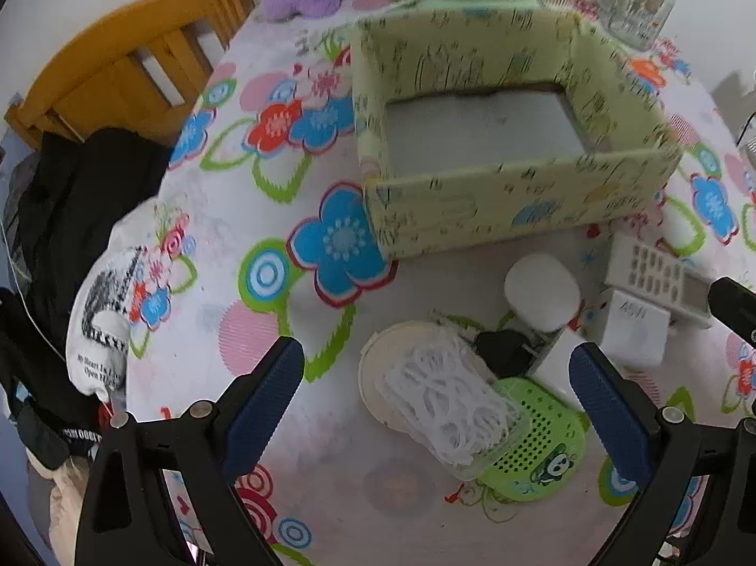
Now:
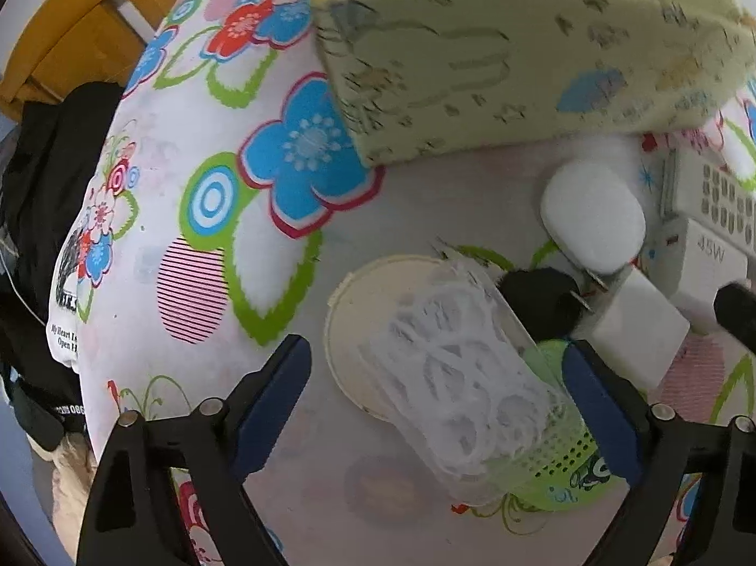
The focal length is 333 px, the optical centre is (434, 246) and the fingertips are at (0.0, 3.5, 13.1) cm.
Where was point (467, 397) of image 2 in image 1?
[452, 411]
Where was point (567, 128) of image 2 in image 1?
[523, 232]
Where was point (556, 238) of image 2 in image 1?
[514, 309]
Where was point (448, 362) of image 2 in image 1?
[439, 390]
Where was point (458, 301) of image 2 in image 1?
[443, 352]
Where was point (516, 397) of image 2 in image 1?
[483, 408]
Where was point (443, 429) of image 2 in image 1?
[439, 432]
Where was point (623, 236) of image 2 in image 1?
[560, 307]
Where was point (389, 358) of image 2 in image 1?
[401, 389]
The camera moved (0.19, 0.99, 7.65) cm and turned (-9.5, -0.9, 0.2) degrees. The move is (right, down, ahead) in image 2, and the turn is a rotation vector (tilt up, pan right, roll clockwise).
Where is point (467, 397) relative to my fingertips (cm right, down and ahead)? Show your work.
In image 1: (452, 411)
Lens distortion: too large to triangulate
Depth by eye ≈ 11.4 cm
Right of the camera ≈ 1.2 cm
Down from the camera ≈ 5.6 cm
From the fingertips = (right, down, depth) − fingertips = (1.2, 5.6, 11.4) − (0.0, 3.5, 13.1) = (1.2, 2.1, -1.7) cm
Would the fingertips close on that exact spot? maybe
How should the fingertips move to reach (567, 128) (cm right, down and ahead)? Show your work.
In image 1: (523, 232)
Lens distortion: too large to triangulate
Depth by eye ≈ 14.0 cm
Right of the camera ≈ 6.2 cm
Down from the camera ≈ -5.5 cm
From the fingertips = (right, down, depth) − fingertips = (6.2, -5.5, 14.0) − (0.0, 3.5, 13.1) = (6.2, -9.0, 0.9) cm
Would the fingertips close on that exact spot? no
